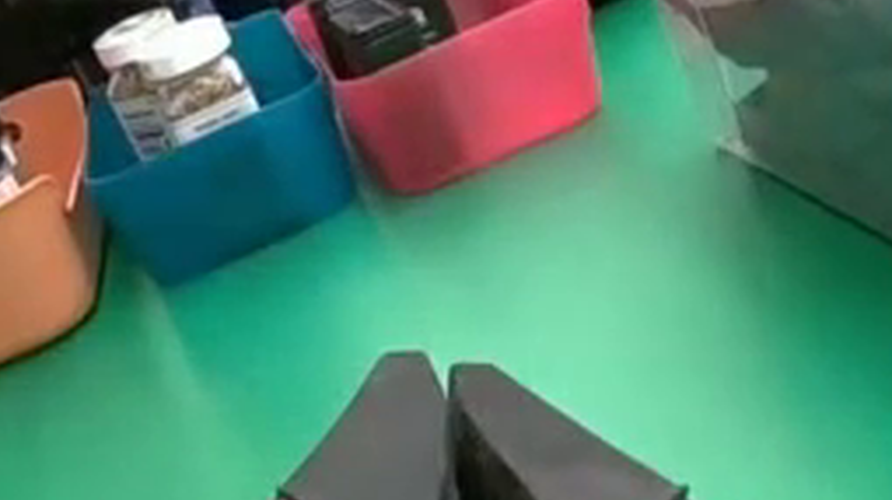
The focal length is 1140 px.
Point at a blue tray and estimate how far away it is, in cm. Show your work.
Location: (232, 190)
Endpoints: (99, 207), (326, 99)
Span in the image = sqrt((326 - 99)^2 + (207 - 99)^2) = 251 px
Actual span ≈ 12.1 cm
Depth = focal length * actual span / span in the image = 1140 * 12.1 / 251 = 55.0 cm
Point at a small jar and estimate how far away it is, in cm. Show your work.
Location: (194, 75)
Endpoints: (171, 28), (215, 127)
Span in the image = sqrt((215 - 171)^2 + (127 - 28)^2) = 108 px
Actual span ≈ 5.2 cm
Depth = focal length * actual span / span in the image = 1140 * 5.2 / 108 = 54.9 cm
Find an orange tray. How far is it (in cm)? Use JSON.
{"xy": [15, 256], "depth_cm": 54.3}
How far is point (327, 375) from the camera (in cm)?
44.1
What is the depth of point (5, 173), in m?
0.557
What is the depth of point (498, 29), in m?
0.525
